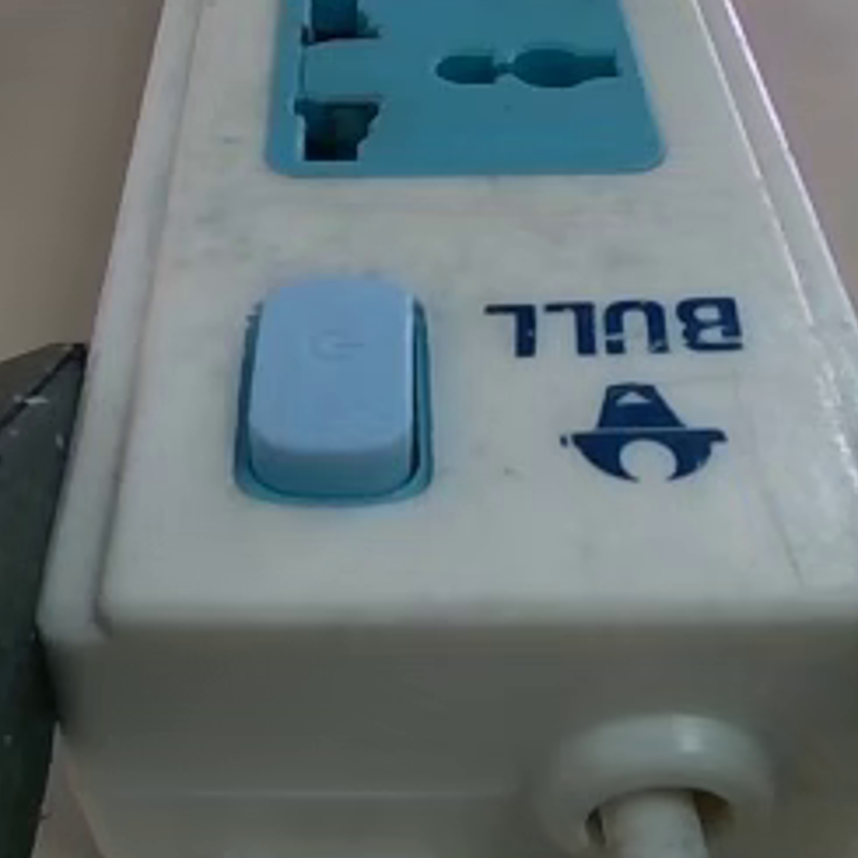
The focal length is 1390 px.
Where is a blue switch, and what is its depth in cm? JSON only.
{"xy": [330, 383], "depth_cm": 9.2}
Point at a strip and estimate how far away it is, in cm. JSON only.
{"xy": [474, 323], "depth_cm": 10.1}
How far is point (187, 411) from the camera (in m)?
0.10
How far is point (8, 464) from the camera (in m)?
0.08
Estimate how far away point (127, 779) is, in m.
0.09
